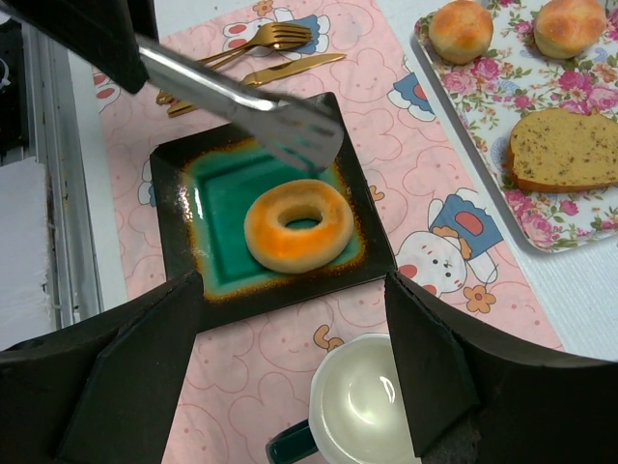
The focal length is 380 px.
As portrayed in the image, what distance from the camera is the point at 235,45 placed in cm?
46.4

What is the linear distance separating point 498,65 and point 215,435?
0.466 meters

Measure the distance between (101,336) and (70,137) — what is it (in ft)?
1.548

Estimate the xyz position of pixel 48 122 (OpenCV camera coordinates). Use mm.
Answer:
(-326, -144, 467)

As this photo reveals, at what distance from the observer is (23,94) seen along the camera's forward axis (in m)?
0.482

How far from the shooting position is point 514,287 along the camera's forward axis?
1.096 ft

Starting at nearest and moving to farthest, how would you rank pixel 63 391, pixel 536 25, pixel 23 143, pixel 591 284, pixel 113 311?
1. pixel 63 391
2. pixel 113 311
3. pixel 591 284
4. pixel 536 25
5. pixel 23 143

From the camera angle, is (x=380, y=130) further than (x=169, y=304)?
Yes

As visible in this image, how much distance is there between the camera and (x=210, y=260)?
1.210ft

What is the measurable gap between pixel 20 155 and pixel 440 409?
0.547 meters

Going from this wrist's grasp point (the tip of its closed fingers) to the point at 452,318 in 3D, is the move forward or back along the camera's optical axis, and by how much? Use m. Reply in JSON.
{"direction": "back", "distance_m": 0.052}

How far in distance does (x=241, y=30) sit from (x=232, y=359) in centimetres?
39.2

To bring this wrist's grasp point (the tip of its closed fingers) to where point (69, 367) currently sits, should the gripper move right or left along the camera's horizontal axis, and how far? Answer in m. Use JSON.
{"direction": "left", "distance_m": 0.034}

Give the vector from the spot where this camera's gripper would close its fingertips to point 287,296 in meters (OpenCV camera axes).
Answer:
(-0.013, 0.035, 0.188)

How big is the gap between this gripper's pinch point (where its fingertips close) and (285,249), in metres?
0.173

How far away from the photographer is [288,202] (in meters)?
0.339

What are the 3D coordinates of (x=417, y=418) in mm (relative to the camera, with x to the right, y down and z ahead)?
(31, 52, 109)

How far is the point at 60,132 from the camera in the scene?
0.460 metres

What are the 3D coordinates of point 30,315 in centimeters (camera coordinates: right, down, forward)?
(-28.5, 7.9, 38.1)

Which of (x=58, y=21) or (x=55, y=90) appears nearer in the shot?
(x=58, y=21)

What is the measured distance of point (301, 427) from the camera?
0.780 ft

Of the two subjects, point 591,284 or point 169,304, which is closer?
point 169,304

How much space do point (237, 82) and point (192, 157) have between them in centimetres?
15.3

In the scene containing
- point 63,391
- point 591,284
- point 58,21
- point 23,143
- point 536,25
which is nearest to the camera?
point 63,391

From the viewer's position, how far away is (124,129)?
0.447 metres

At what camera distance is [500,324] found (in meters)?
0.326

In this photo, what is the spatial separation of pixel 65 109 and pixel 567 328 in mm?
599
